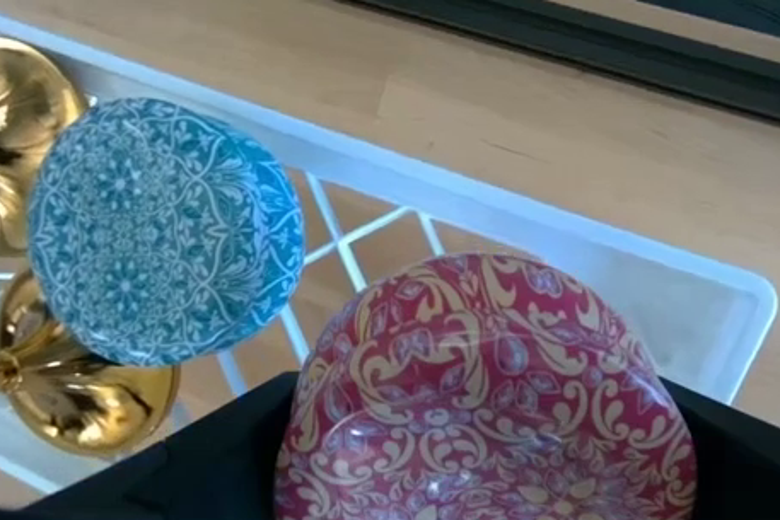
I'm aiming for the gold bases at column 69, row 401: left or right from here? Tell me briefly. Looks like left.
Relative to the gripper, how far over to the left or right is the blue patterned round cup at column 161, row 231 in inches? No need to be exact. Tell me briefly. About 3 inches left, I think.
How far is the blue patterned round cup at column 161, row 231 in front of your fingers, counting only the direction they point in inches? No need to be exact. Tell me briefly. 1 inch along the approach axis.
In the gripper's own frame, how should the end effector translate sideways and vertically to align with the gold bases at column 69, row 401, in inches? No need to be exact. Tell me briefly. Move the gripper 5 inches left and 1 inch down.
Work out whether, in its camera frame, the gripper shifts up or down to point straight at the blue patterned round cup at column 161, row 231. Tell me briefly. I'd say up.
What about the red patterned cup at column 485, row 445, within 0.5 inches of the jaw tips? nope
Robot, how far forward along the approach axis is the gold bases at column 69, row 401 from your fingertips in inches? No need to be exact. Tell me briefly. Something like 2 inches.
